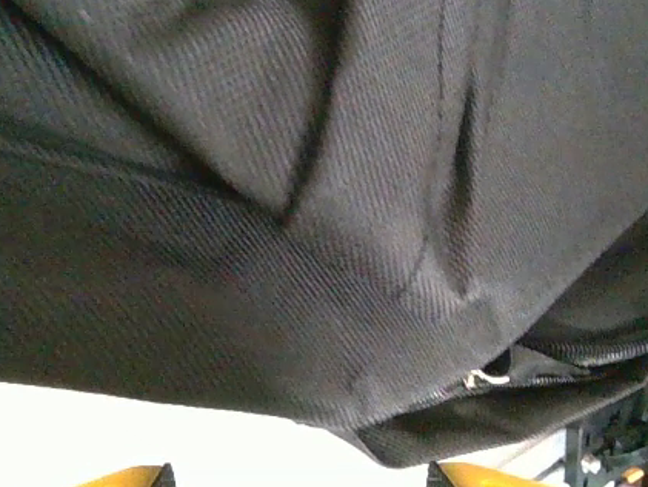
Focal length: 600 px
distance between the surface at x=199, y=413 and the surface at x=157, y=228	5.6 inches
the surface at x=528, y=390/the surface at x=199, y=413 farther from lens	The surface at x=199, y=413
proximity winner the surface at x=487, y=464 vs the surface at x=347, y=347	The surface at x=347, y=347
3D dist the surface at x=347, y=347 to the surface at x=487, y=464	10.6 inches
the surface at x=205, y=259 distance from lens	4.1 inches
